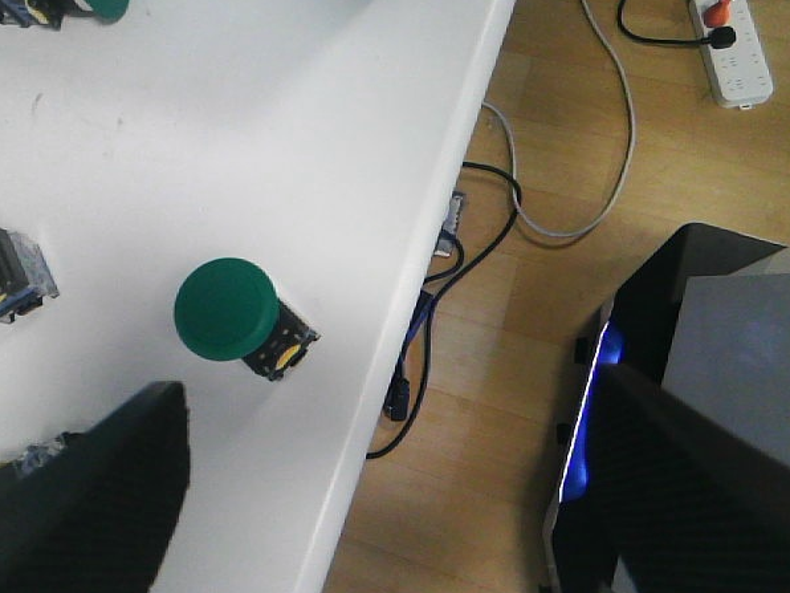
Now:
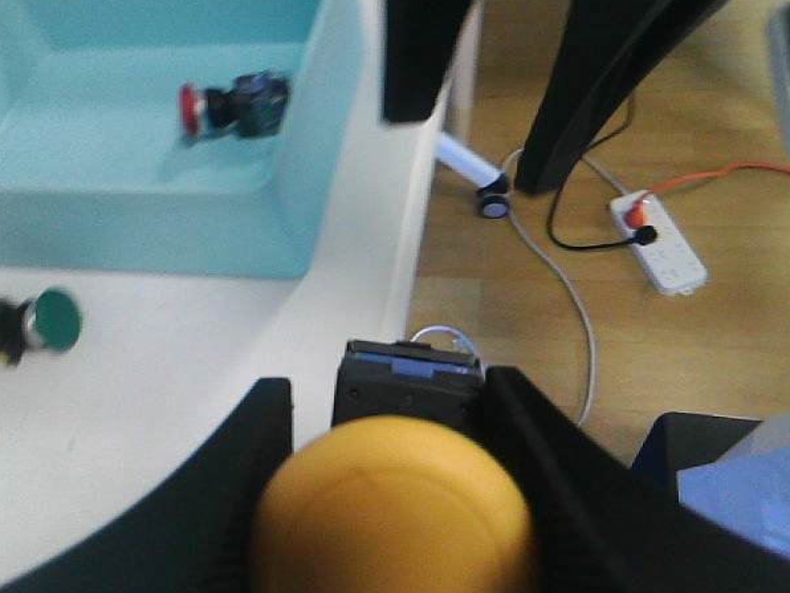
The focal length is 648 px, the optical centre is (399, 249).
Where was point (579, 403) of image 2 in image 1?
[603, 201]
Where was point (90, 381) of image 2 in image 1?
[140, 60]
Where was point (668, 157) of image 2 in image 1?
out of view
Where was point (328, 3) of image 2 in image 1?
out of view
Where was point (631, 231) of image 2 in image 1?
[707, 30]
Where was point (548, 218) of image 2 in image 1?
[620, 0]
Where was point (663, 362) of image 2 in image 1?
[698, 175]
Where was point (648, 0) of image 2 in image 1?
moved
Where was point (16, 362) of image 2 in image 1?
[57, 25]
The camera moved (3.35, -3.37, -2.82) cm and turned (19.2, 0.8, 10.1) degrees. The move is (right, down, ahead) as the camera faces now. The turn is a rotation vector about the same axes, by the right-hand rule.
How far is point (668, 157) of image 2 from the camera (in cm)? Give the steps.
Same point in image 1: out of view, so can't triangulate
Estimated depth: about 131.3 cm
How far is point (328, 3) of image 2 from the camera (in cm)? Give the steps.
Same point in image 1: out of view, so can't triangulate
Estimated depth: about 37.8 cm
